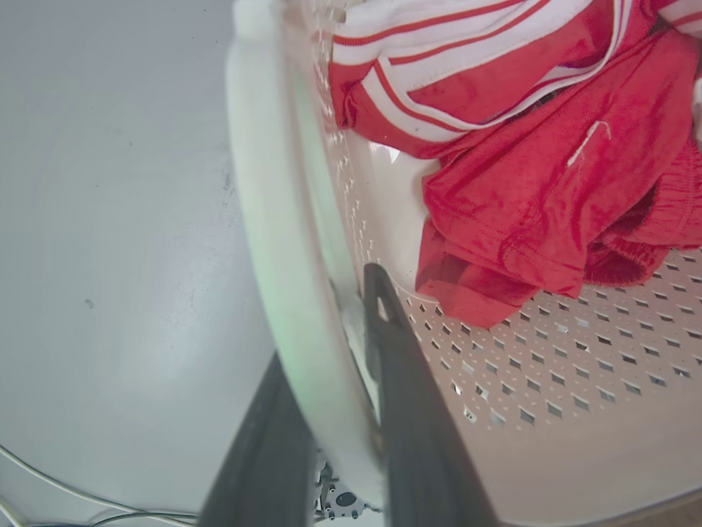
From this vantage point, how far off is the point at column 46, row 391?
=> 20.0 inches
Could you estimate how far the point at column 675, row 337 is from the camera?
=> 7.9 inches
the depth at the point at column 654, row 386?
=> 7.2 inches
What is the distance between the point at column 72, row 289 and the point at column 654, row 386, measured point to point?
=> 24.3 inches
